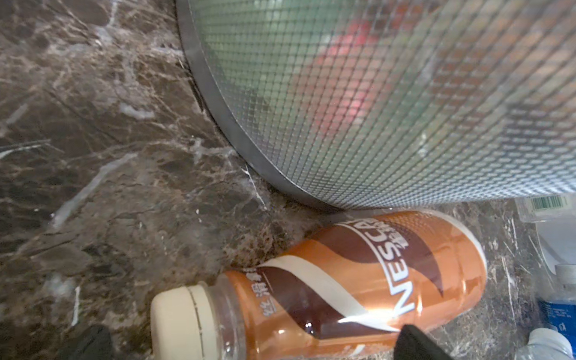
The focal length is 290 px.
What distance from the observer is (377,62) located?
8.7cm

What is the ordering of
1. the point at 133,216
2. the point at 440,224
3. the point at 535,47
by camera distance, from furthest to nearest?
the point at 440,224
the point at 133,216
the point at 535,47

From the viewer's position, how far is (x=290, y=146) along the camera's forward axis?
0.131 meters

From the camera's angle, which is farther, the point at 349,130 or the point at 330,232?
the point at 330,232

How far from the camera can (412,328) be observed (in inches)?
3.72

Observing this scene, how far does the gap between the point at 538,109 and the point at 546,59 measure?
0.014m

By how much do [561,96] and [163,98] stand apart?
0.137 metres

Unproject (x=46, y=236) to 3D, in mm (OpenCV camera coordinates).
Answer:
(-88, 19, 94)

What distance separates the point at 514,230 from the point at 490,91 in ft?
1.355

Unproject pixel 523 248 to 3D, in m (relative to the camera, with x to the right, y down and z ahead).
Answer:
(0.304, 0.083, 0.419)

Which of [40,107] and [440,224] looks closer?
[40,107]

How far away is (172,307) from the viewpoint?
0.095 metres

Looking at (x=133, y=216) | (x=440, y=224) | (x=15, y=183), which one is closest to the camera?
(x=15, y=183)

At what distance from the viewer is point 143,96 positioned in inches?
4.97

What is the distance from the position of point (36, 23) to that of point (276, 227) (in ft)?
0.455

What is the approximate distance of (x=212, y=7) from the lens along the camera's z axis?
0.382 feet

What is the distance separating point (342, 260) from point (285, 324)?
3.5 centimetres

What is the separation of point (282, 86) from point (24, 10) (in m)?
0.106

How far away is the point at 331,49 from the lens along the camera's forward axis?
0.092 m

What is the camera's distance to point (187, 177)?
0.436ft

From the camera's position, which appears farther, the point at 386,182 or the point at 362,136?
the point at 386,182

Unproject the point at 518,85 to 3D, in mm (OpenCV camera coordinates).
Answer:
(54, -21, 77)

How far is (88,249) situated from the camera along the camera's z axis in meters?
0.101
